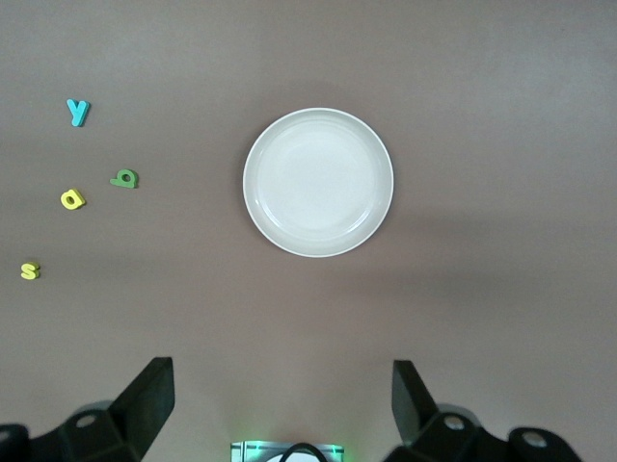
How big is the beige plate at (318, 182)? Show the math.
Real size ≈ 19.9 cm
Edge pixels: (242, 182), (393, 182)
Apparent size = 393 - 242 = 151 px
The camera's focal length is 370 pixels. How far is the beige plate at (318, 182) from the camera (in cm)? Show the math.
Distance from the camera = focal length * real size / apparent size = 370 * 19.9 / 151 = 48.8 cm
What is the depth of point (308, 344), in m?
0.585
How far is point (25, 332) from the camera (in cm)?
57.0
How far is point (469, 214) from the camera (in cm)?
53.0
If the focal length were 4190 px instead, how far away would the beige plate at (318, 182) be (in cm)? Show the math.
Distance from the camera = focal length * real size / apparent size = 4190 * 19.9 / 151 = 552.2 cm
